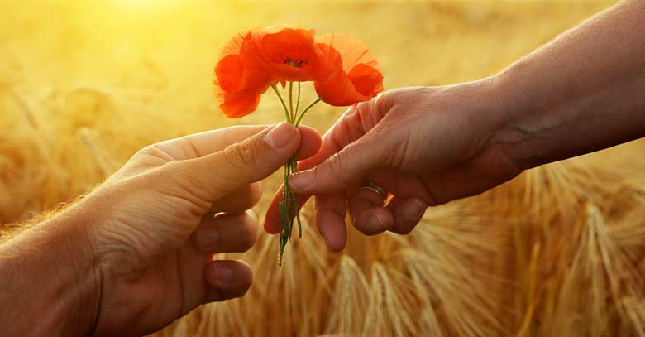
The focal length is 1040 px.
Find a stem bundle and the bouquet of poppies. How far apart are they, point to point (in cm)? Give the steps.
Stem bundle: at (289, 170), depth ≈ 73.6 cm
Bouquet of poppies: at (290, 68), depth ≈ 63.9 cm
Gap across the image ≈ 6.3 cm
Depth gap = 73.6 - 63.9 = 9.7 cm
Straight-line distance = sqrt(gap across the image^2 + depth gap^2) = sqrt(6.3^2 + 9.7^2) = 11.6 cm
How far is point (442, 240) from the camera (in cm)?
98.7
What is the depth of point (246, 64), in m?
0.66
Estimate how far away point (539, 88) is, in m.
0.73
